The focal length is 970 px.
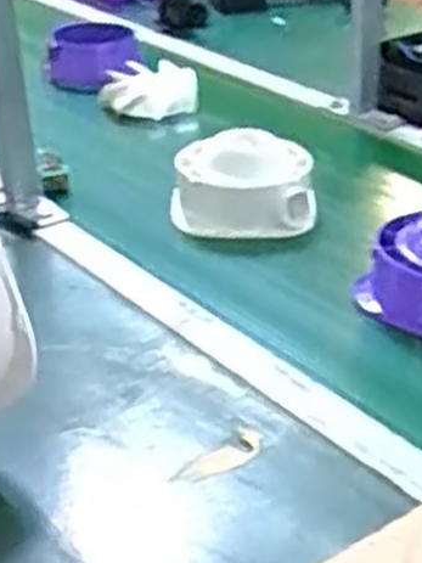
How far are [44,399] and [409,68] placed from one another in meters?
0.686

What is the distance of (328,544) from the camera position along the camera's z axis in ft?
1.775

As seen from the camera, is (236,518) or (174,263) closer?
(236,518)

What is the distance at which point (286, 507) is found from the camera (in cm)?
57.2

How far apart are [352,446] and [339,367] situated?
0.158 m

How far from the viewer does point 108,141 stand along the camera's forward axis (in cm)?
123.5

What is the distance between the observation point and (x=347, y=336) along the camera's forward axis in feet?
2.656

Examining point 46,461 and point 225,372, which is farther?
point 225,372

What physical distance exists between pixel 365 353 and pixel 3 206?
399 mm

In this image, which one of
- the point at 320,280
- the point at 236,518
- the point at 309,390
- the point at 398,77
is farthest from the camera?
the point at 398,77

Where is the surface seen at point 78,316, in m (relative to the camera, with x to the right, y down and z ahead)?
(-0.107, 0.029, 0.789)

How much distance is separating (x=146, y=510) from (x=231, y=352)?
0.632ft

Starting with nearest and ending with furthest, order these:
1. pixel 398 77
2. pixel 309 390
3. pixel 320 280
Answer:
1. pixel 309 390
2. pixel 320 280
3. pixel 398 77

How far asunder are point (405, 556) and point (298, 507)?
0.075m

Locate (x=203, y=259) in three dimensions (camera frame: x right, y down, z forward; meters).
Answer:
(-0.007, -0.020, 0.949)

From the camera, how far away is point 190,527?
1.849 feet

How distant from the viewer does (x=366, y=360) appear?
783 millimetres

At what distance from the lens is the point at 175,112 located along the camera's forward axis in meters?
1.259

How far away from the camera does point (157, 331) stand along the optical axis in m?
0.766

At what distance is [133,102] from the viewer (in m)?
1.249

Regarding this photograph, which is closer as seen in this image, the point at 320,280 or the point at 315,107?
the point at 320,280

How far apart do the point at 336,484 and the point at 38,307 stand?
0.329m

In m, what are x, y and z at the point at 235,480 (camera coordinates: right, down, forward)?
(0.015, 0.126, 0.601)
